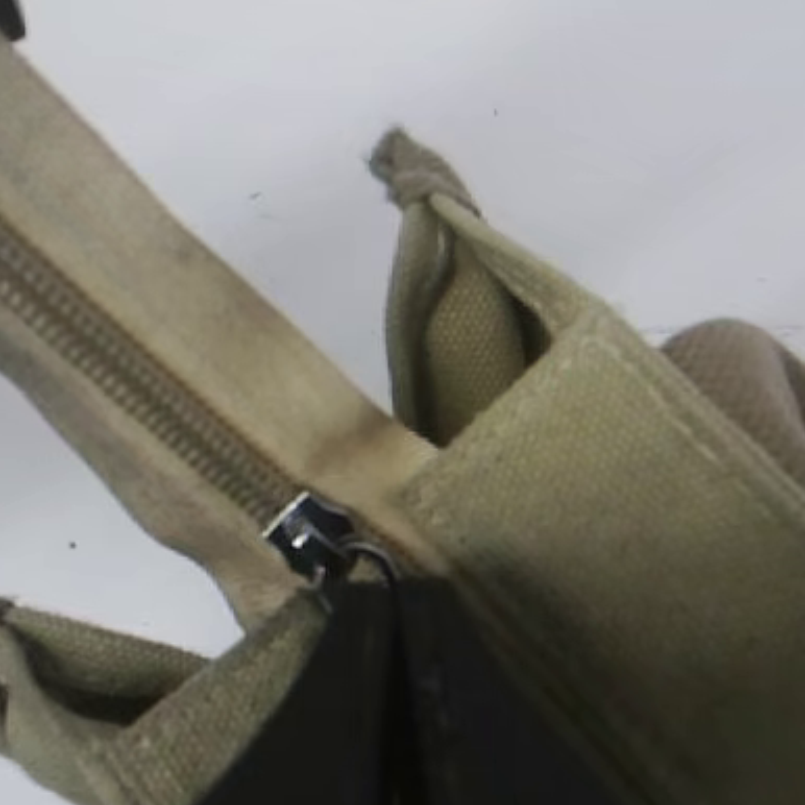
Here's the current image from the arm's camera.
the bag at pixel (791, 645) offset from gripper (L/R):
4.4 cm right.
